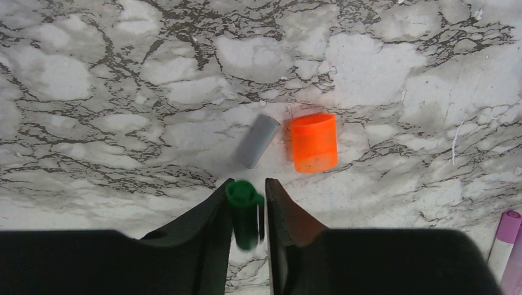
**Question:** Check whether the lilac marker at pixel x=508, y=230 sits less than 40 cm away from the jaw tips.
A: No B: Yes
**Answer:** B

**Question:** Check whether the green cap at pixel x=245, y=203 sits less than 5 cm away from the jaw tips.
A: Yes B: No
**Answer:** A

